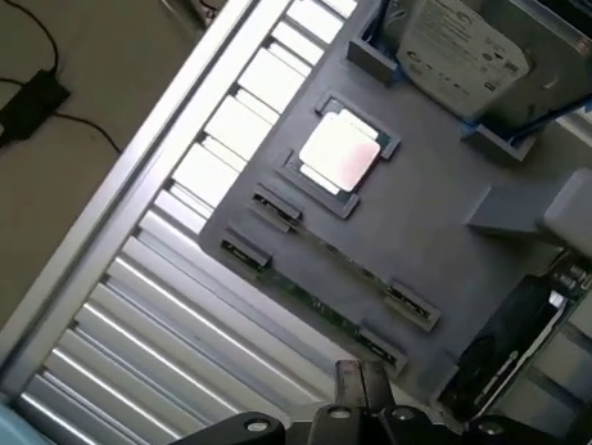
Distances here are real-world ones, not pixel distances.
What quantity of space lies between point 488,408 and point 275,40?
26.9 centimetres

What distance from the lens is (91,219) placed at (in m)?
0.359

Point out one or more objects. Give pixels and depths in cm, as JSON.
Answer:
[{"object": "square processor chip", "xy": [338, 151], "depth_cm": 32.5}, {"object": "grey holder", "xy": [423, 238], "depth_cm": 33.7}, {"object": "ram", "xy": [316, 301], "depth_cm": 34.2}]

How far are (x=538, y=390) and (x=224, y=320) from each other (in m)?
0.227

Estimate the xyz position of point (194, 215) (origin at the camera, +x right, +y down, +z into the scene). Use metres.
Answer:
(-0.070, -0.005, 0.356)

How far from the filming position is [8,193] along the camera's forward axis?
1.258 metres

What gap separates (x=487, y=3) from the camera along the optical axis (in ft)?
0.659

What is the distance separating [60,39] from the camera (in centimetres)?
123.9

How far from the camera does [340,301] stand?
0.342m

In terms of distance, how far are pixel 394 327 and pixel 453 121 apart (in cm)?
14.4

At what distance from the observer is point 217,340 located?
14.08 inches

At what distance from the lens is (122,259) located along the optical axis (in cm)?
36.2

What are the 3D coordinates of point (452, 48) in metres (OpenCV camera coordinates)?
(0.079, -0.088, 0.252)

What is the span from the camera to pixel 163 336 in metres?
0.360

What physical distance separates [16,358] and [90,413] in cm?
6.6

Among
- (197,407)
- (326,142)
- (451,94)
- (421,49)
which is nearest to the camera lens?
(421,49)

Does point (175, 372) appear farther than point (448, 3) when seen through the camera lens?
Yes

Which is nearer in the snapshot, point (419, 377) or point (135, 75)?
point (419, 377)
